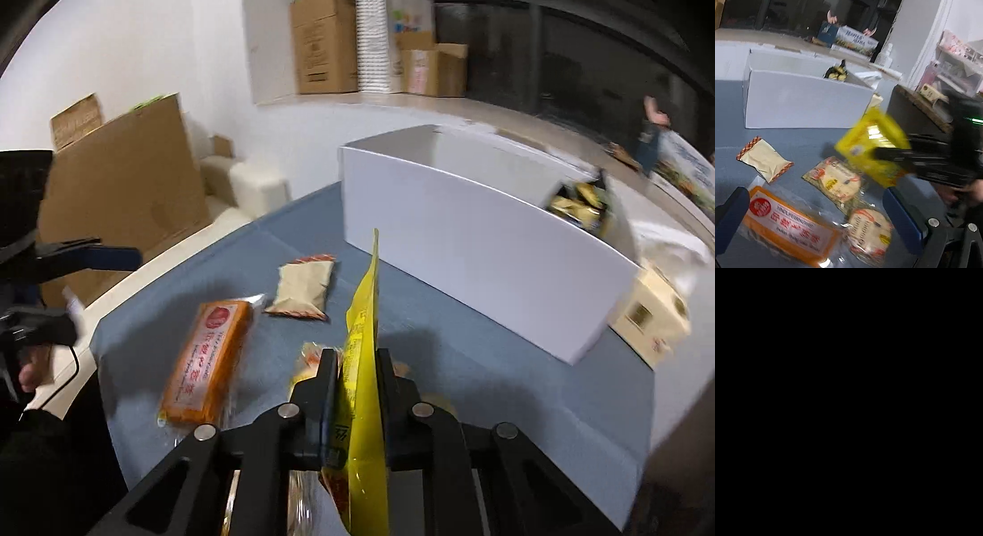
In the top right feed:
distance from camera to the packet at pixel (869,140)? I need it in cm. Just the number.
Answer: 23.3
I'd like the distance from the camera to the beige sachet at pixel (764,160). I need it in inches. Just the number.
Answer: 8.5
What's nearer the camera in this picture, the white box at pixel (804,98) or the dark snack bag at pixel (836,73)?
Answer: white box
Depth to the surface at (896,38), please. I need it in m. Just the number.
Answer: 0.836
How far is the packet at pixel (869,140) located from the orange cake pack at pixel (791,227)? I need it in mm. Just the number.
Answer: 155
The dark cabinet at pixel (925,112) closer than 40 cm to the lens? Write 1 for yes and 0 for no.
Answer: 0
